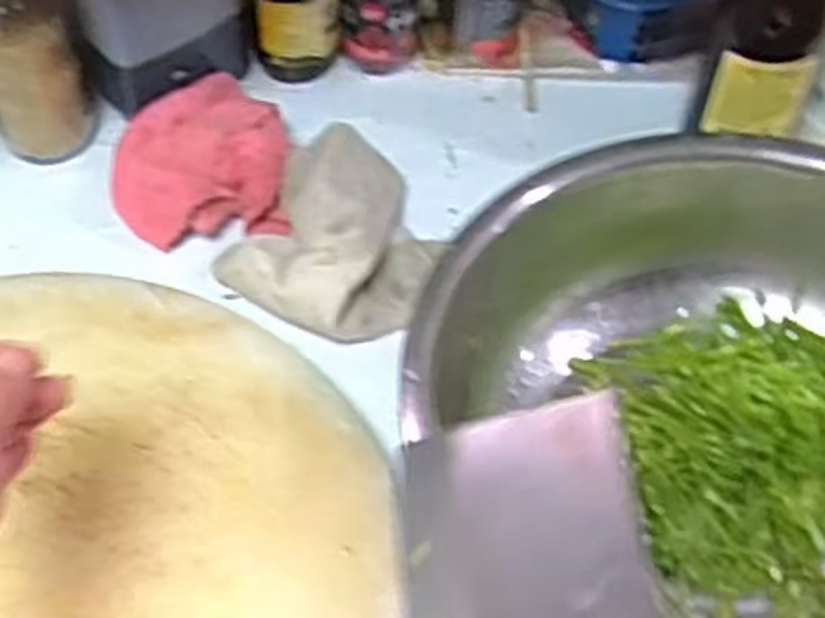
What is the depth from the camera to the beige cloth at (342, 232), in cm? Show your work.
Opposite edges: (387, 159), (275, 316)
True size across the line of sight: about 13.1 cm
Apparent size = sqrt((387 - 275)^2 + (316 - 159)^2) = 193 px
Focal length: about 1070 px
Depth = focal length * true size / apparent size = 1070 * 13.1 / 193 = 72.6 cm
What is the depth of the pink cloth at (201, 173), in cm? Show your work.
Opposite edges: (112, 161), (286, 161)
True size across the line of sight: about 12.7 cm
Apparent size = 286 - 112 = 174 px
Depth = focal length * true size / apparent size = 1070 * 12.7 / 174 = 78.1 cm
